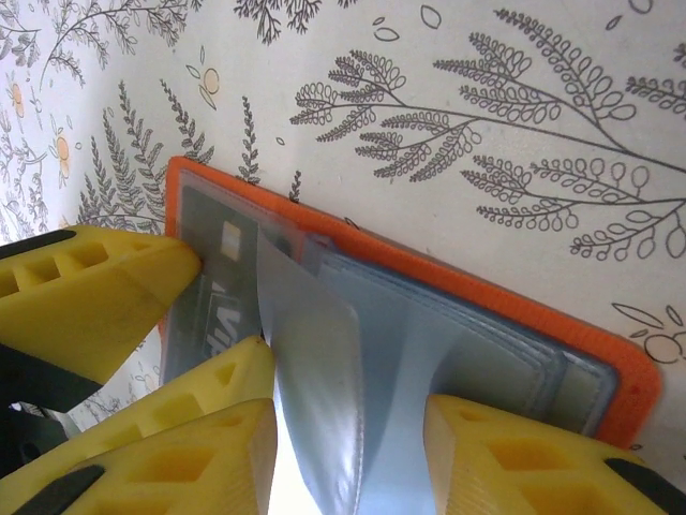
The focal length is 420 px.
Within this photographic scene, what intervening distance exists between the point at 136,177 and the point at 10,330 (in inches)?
2.86

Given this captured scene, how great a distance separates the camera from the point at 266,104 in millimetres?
113

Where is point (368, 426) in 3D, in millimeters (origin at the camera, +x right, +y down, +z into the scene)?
(6, 45, 112)

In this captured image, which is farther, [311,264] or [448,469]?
[311,264]

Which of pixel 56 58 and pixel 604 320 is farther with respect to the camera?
pixel 56 58

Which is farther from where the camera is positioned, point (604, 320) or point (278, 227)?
point (278, 227)

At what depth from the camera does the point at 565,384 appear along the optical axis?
0.078m

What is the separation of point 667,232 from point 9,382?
169 mm

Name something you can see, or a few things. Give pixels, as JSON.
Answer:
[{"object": "raised clear sleeve", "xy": [316, 365]}]

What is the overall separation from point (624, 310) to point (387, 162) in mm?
54

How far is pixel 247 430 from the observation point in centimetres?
7.4

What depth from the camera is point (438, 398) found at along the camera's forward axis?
87 millimetres

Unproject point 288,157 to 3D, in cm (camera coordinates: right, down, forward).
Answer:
(-1.5, -2.7, 11.2)

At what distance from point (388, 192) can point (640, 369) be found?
2.31 inches

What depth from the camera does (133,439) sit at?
9.2 cm

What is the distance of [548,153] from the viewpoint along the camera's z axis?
7.4 cm

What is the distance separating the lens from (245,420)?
79 mm

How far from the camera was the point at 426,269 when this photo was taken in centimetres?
9.3
